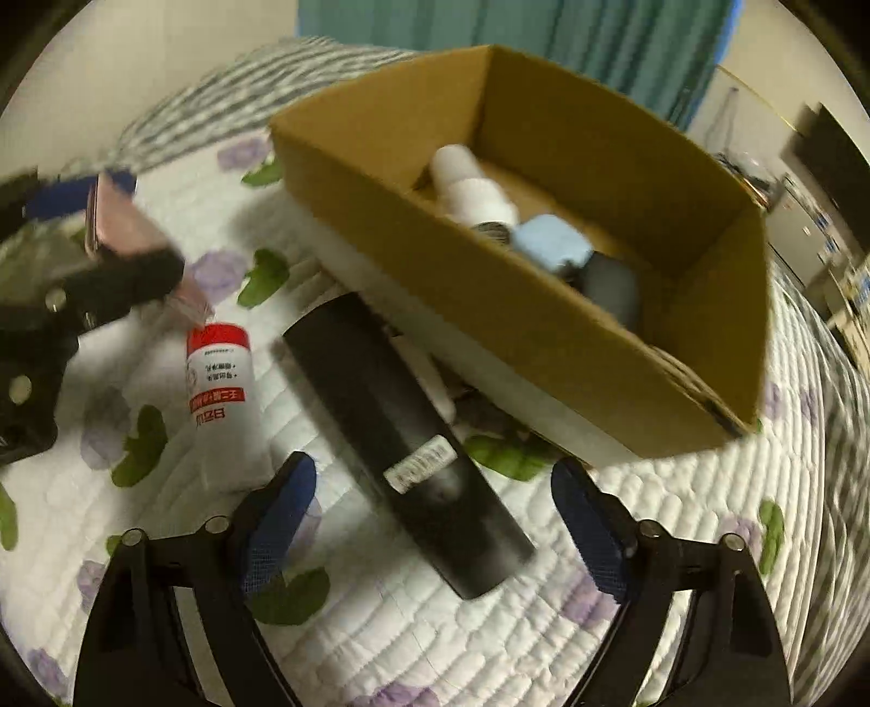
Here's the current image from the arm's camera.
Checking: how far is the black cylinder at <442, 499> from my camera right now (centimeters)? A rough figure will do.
12
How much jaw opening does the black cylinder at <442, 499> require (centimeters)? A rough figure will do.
4
